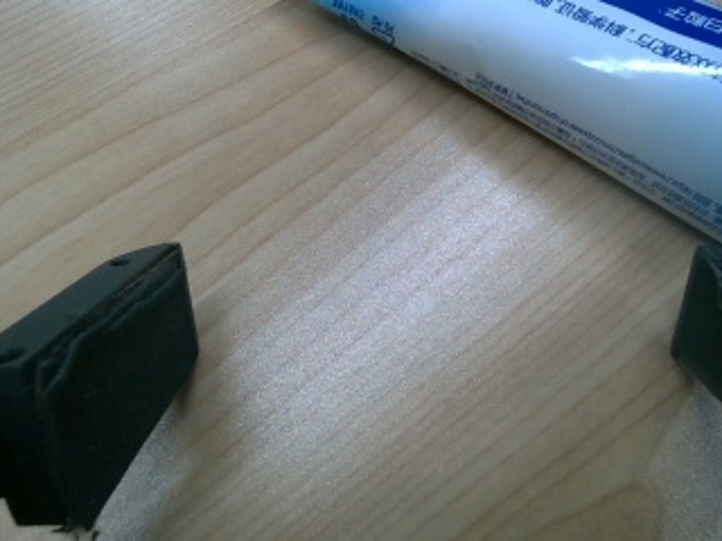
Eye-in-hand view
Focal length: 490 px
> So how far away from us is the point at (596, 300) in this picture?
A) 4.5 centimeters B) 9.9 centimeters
B
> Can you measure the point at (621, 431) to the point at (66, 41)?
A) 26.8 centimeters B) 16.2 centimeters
B
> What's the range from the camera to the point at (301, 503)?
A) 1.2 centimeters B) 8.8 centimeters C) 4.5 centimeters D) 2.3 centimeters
B
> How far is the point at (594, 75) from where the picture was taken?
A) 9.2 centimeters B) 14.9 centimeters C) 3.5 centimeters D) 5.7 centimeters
A
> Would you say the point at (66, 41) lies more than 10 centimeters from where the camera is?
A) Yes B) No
A
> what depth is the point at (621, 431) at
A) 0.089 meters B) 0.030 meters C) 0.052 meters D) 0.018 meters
A
